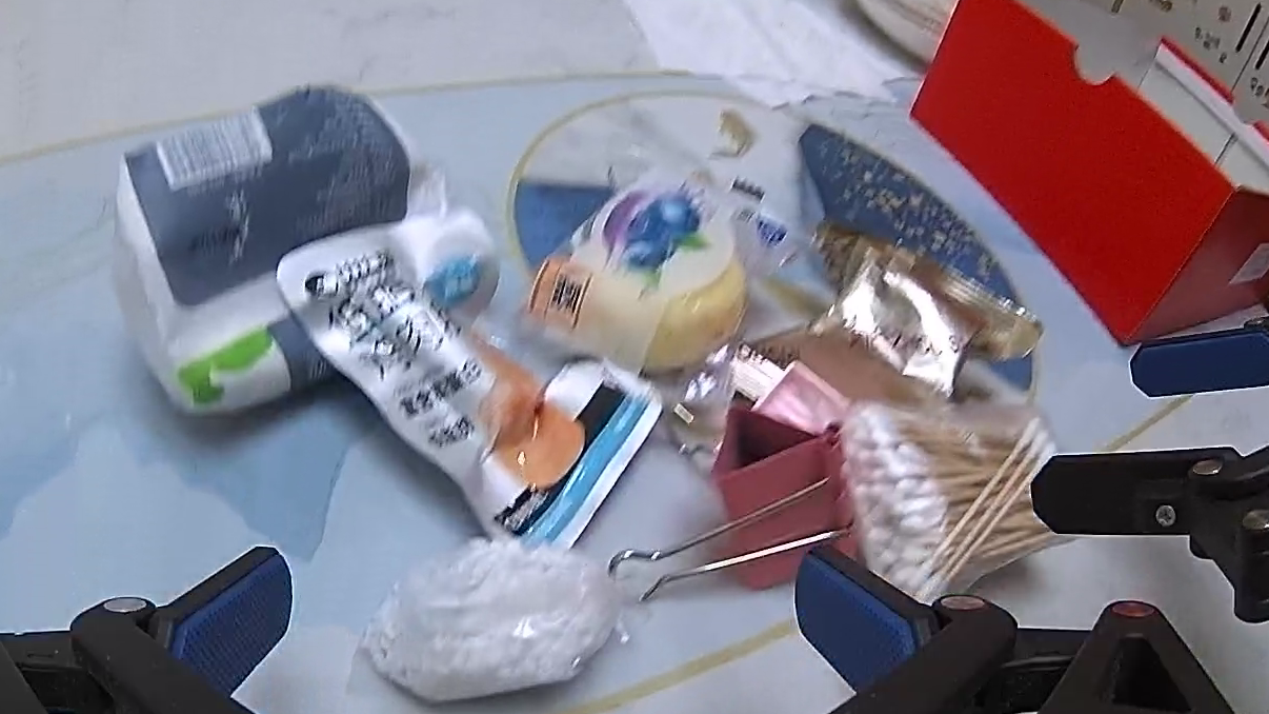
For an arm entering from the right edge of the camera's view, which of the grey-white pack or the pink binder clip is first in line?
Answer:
the pink binder clip
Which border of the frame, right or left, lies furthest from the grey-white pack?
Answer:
right
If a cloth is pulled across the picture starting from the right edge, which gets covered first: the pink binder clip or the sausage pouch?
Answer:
the pink binder clip
